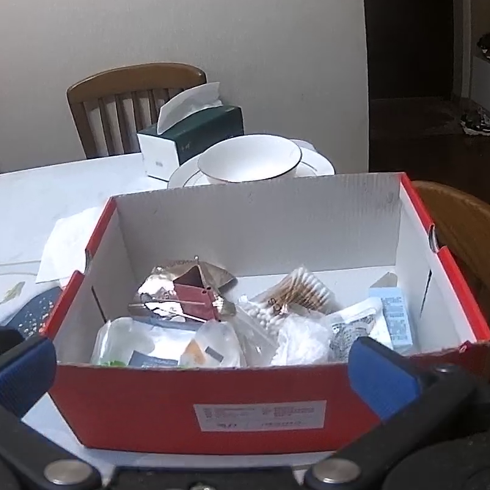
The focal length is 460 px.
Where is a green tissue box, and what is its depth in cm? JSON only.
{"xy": [191, 135], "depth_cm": 64.0}
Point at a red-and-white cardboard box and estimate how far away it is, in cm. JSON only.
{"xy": [354, 229], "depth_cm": 42.1}
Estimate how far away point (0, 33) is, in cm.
124.6
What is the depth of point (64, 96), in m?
1.373
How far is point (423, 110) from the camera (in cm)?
263.5
